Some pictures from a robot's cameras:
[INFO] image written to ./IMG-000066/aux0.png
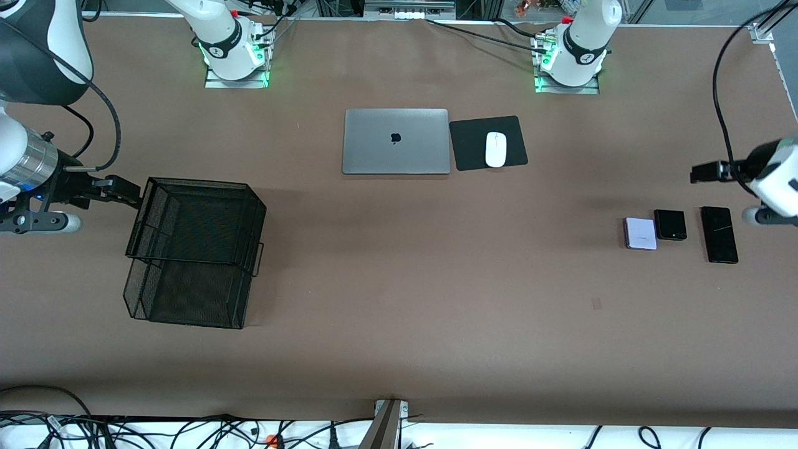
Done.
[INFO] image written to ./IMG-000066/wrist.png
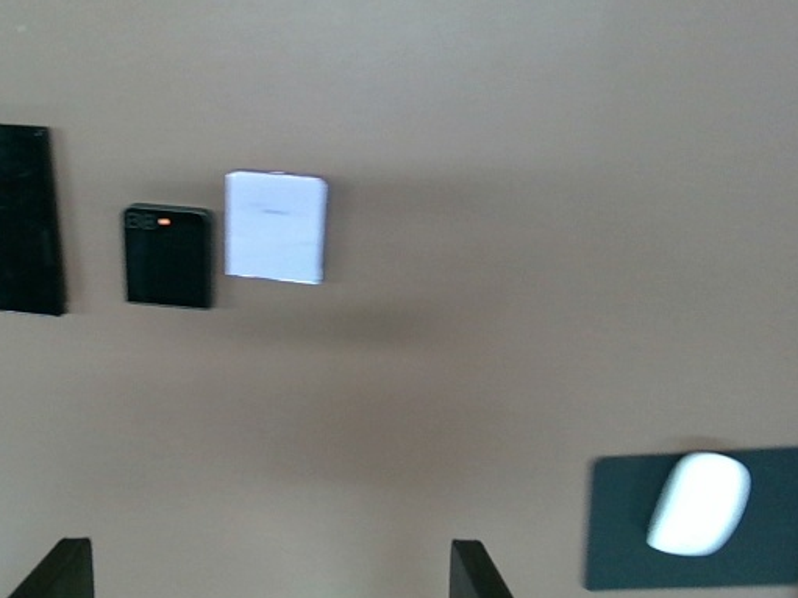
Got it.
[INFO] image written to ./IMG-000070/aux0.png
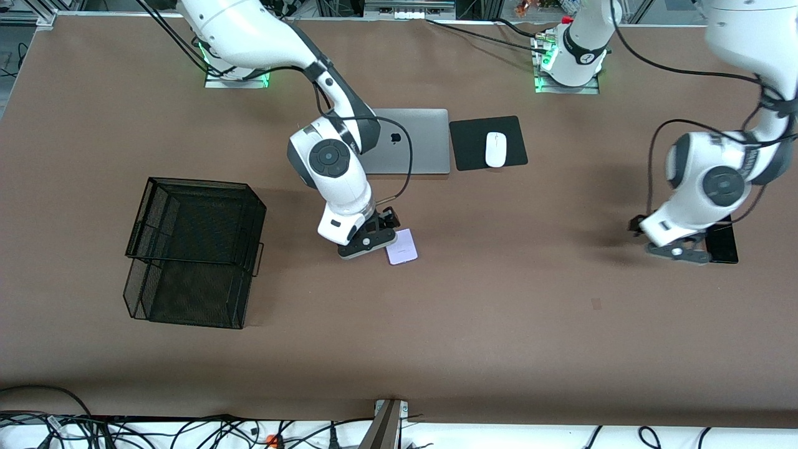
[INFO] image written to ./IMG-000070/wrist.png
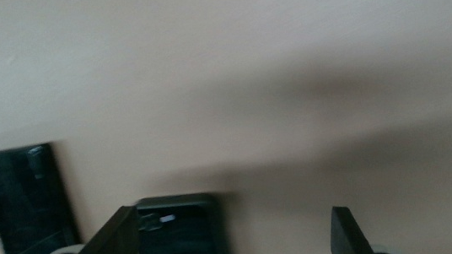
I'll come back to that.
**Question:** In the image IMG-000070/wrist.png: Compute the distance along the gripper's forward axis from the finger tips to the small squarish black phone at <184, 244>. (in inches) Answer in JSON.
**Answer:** {"answer_in": 2.4}

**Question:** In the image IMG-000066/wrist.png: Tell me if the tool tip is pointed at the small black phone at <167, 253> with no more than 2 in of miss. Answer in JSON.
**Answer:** {"answer": false}

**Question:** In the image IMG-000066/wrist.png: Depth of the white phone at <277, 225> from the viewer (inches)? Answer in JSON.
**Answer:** {"answer_in": 18.7}

